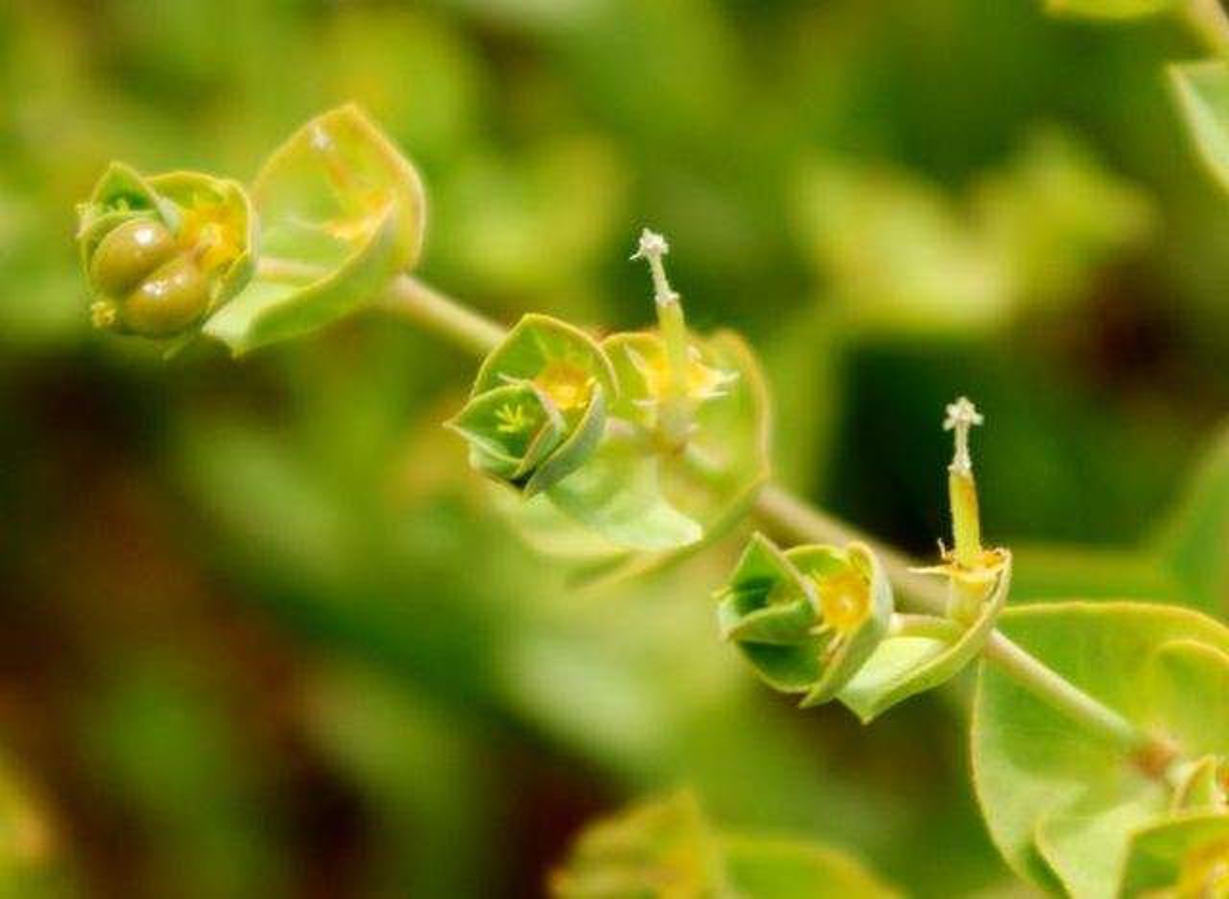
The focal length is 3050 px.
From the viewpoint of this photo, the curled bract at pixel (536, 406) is 89 millimeters away.
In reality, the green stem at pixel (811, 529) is 1 millimeter wide.
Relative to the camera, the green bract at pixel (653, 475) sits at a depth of 98 millimeters.
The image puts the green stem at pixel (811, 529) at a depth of 103 millimeters.
